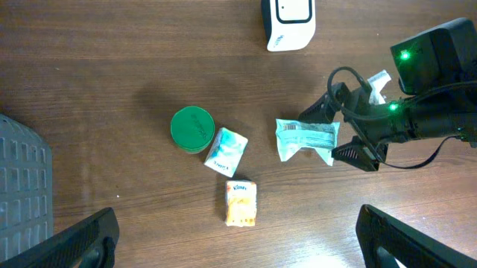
Left/right offset of the green screw lid with respect to the end effector (inches)?
2.8 in to the left

how far do I still have to push forward to be even with the green screw lid
Use inches.
10.2 in

